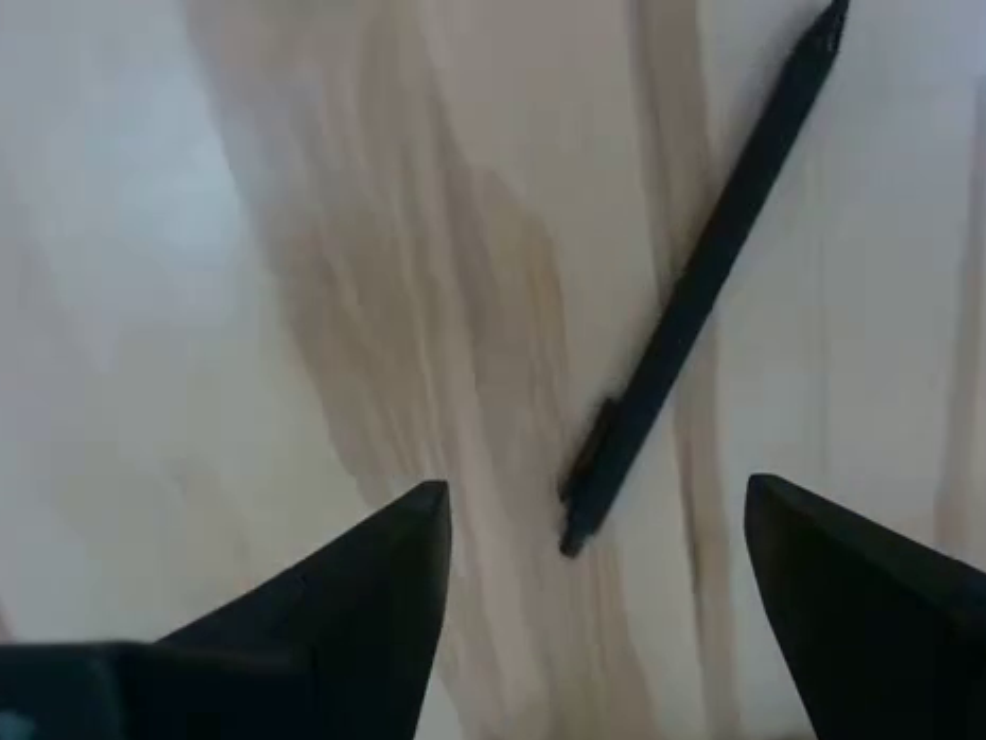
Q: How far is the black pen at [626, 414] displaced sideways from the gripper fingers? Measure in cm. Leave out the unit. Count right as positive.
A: 1.3
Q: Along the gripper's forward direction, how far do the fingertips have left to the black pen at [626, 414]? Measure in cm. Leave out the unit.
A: 6.5
